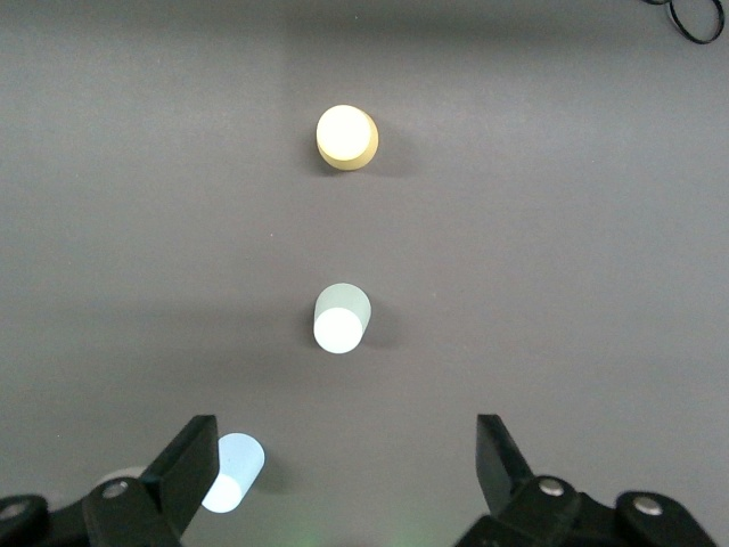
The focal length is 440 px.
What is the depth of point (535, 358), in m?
0.606
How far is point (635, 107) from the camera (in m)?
0.537
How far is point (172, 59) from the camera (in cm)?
53.0
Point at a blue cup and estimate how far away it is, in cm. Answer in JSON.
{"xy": [235, 474], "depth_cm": 56.8}
